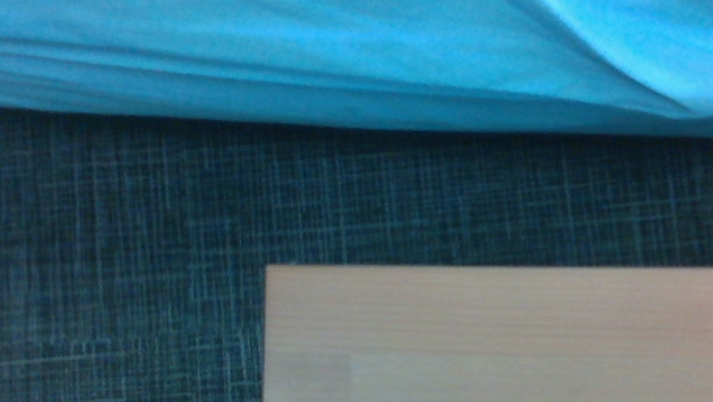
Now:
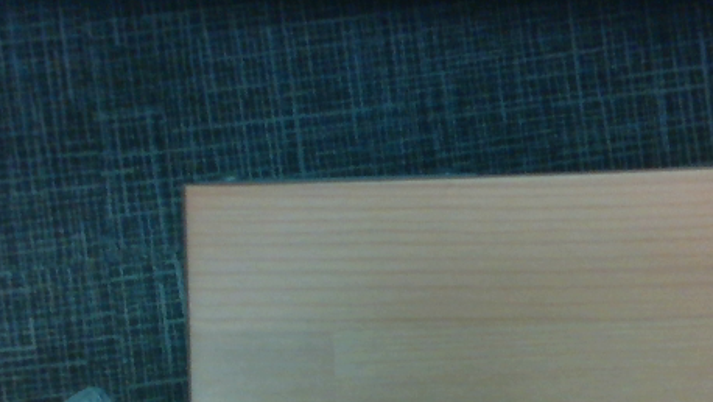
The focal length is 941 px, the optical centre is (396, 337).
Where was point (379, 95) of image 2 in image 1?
[409, 213]
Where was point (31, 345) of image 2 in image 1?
[122, 397]
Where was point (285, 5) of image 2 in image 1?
[339, 142]
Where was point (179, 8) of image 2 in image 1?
[256, 142]
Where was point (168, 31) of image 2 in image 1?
[247, 159]
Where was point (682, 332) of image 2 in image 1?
[565, 366]
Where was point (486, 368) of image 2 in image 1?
[444, 382]
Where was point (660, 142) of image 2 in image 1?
[636, 258]
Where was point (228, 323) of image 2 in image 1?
[289, 348]
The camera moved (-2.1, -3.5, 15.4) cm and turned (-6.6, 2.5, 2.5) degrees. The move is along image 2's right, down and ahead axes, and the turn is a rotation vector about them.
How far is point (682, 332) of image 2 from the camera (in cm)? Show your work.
Same point in image 1: (565, 366)
Lens distortion: small
With the camera's turn undone = (565, 366) rotated by (6.6, -2.5, -2.5) degrees = (522, 251)
Parallax in x = 522 - 682 = -160 px
Pixels from centre = 522 - 396 = 126 px
Depth = (focal length * move right - pixels from centre * move ahead) / parallax = (941 * (-2.1) - 126 * 15.4) / (-160) = (-1976.1 - 1940.4) / (-160) = -3916.5 / (-160) = 24.5 cm
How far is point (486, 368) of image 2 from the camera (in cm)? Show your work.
Same point in image 1: (444, 382)
Lens distortion: small
With the camera's turn undone = (444, 382) rotated by (6.6, -2.5, -2.5) degrees = (402, 272)
Parallax in y = 272 - 368 = -96 px
Pixels from centre = 272 - 337 = -65 px
Depth = (focal length * move down - pixels from centre * move ahead) / parallax = (941 * (-3.5) - (-65) * 15.4) / (-96) = (-3293.5 - (-1001)) / (-96) = -2292.5 / (-96) = 23.9 cm
